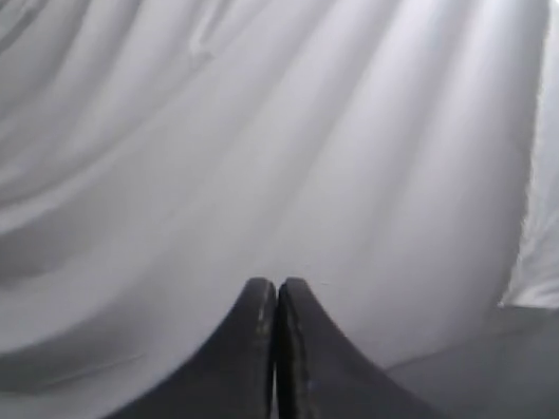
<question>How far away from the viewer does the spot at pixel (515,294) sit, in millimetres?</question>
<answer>The spot at pixel (515,294) appears at a camera distance of 769 millimetres.</answer>
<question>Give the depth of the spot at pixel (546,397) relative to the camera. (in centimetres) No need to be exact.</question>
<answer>From where the picture was taken, the spot at pixel (546,397) is about 89 centimetres away.</answer>
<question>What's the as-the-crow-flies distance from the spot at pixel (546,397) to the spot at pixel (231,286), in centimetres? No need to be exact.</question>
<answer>The spot at pixel (546,397) and the spot at pixel (231,286) are 56 centimetres apart.</answer>
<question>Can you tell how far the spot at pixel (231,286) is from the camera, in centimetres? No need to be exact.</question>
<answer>The spot at pixel (231,286) has a depth from the camera of 93 centimetres.</answer>
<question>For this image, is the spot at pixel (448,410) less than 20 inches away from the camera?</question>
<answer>no</answer>
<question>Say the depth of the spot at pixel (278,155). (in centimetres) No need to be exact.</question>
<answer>In this image, the depth of the spot at pixel (278,155) is roughly 84 centimetres.</answer>
